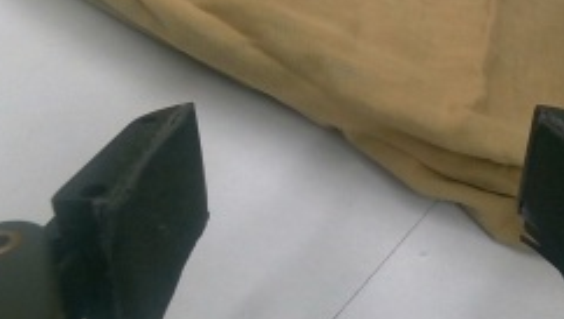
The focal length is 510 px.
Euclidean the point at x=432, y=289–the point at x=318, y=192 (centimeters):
5.0
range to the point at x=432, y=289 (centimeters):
15.7
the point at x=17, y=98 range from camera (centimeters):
18.9
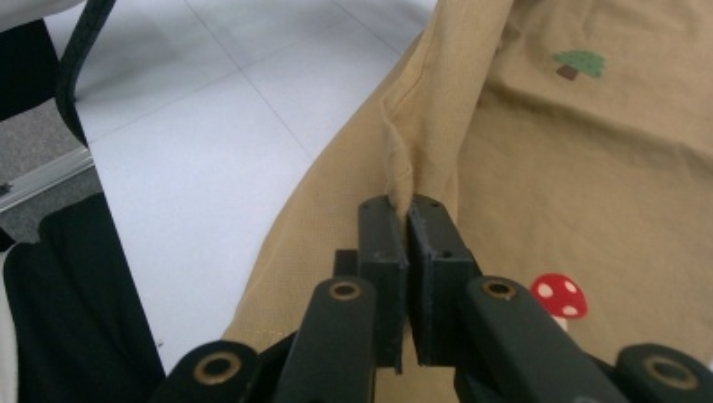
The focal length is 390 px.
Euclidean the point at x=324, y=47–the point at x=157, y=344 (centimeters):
21.1
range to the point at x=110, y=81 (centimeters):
27.8
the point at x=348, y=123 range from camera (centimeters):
22.9
